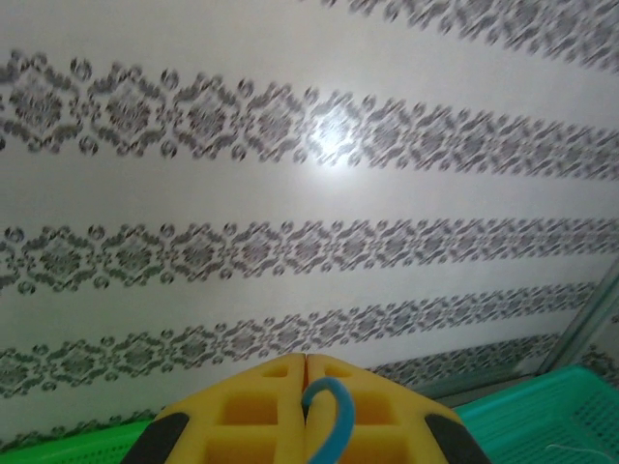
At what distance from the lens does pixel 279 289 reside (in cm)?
44.4

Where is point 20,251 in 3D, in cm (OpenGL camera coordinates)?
(-23.8, -1.4, -31.7)

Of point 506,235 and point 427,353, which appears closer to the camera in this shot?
point 506,235

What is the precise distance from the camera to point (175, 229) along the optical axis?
358 millimetres

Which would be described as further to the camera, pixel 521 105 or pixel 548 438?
pixel 548 438

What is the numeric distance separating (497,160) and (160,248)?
39.8 cm

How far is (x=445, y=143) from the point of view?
417 millimetres

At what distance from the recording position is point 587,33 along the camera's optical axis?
405 mm

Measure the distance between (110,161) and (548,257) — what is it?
0.64 meters

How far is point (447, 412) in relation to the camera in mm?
65

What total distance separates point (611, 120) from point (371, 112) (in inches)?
14.05

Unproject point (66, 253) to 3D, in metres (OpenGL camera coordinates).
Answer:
(-0.208, -0.016, -0.332)

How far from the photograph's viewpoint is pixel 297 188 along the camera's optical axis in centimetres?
38.1

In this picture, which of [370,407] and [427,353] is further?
[427,353]

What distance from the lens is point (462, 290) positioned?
0.58 meters

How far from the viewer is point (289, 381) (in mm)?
77

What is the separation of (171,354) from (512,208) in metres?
0.48
